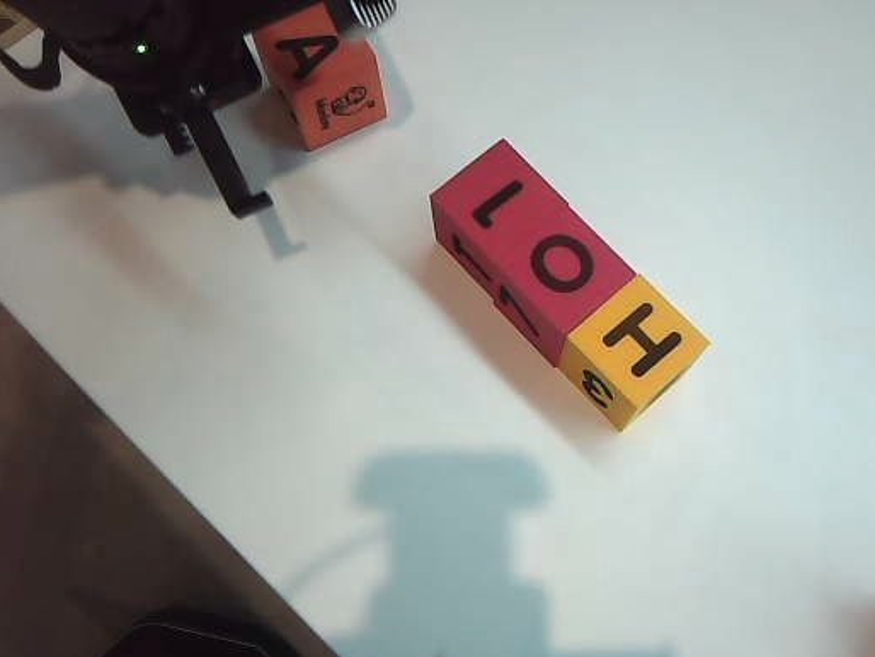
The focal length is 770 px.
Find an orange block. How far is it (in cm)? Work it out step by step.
Location: (327, 77)
Edges: (281, 91), (373, 51)
Size in the image = √((373 − 281)² + (91 − 51)²) = 100 px
Real size ≈ 5.1 cm
Depth = focal length × real size ÷ size in the image = 770 × 5.1 ÷ 100 = 39.3 cm
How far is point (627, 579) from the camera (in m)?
0.391
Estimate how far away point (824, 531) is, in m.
0.402
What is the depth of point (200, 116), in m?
0.328
